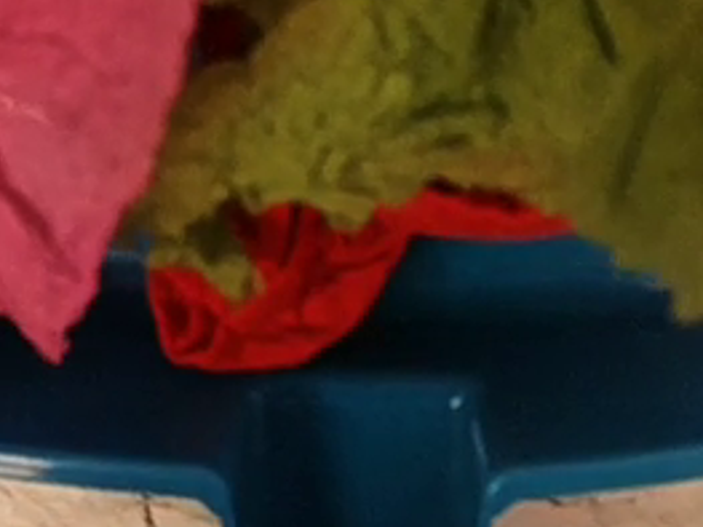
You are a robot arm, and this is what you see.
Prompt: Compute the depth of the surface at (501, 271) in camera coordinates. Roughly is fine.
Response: 9 centimeters

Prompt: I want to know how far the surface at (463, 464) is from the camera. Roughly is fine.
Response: 7 centimeters

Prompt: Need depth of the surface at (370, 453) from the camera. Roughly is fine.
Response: 8 centimeters

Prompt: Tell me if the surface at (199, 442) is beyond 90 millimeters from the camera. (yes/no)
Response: No

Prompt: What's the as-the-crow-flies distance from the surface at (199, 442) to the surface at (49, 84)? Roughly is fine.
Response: 3 centimeters

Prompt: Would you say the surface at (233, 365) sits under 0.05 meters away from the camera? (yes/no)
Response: No

